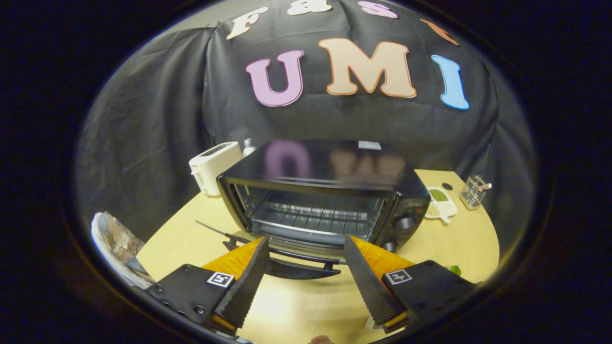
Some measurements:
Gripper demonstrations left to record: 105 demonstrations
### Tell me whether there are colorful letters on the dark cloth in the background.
Yes, there are.

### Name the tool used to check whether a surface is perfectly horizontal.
A spirit level

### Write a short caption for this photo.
Gripper facing an open toaster oven

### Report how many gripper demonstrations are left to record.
There are 105 demonstrations left to record.

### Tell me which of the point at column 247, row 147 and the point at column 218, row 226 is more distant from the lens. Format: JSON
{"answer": "point at column 247, row 147"}

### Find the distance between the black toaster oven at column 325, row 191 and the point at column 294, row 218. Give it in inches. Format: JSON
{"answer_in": 7.8}

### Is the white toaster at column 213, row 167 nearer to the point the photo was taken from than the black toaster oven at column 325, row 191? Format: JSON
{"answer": false}

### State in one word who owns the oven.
Unknown

